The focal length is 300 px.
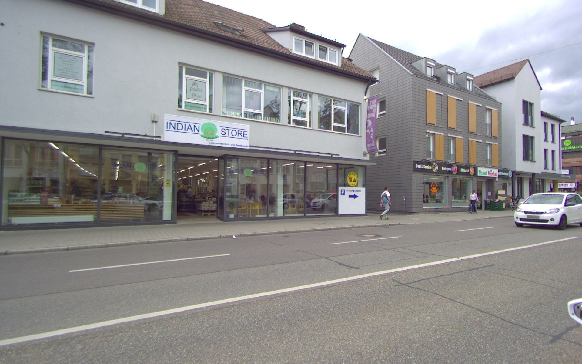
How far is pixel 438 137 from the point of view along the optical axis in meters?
21.3

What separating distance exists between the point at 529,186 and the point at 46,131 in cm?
3762

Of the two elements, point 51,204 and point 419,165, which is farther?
point 419,165

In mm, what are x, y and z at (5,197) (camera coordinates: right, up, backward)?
(-10050, -457, -10441)

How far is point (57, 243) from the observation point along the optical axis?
311 inches

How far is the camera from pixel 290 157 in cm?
1558

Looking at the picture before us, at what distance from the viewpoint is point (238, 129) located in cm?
1288

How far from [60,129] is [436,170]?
2139cm

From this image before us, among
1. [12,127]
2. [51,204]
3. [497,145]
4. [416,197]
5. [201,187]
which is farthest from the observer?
[201,187]

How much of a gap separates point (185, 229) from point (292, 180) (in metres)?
10.6

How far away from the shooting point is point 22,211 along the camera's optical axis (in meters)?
10.6

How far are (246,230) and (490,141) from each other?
23.7 m

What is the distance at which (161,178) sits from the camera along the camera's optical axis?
1263 cm

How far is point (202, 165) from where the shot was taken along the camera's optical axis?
2199 cm

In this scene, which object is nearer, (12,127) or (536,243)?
(536,243)

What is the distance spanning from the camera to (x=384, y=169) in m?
21.7

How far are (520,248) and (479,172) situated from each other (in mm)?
19109

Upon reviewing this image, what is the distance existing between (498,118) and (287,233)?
24668 mm

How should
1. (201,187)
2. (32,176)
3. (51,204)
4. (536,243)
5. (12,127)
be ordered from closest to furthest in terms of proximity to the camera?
(536,243) < (12,127) < (51,204) < (32,176) < (201,187)

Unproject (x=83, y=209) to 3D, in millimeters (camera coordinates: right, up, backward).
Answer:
(-8103, -923, -11554)

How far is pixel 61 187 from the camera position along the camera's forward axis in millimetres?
18569

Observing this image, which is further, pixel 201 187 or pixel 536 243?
pixel 201 187

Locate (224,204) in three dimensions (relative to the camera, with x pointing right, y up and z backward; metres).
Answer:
(-3.17, -0.90, -13.74)
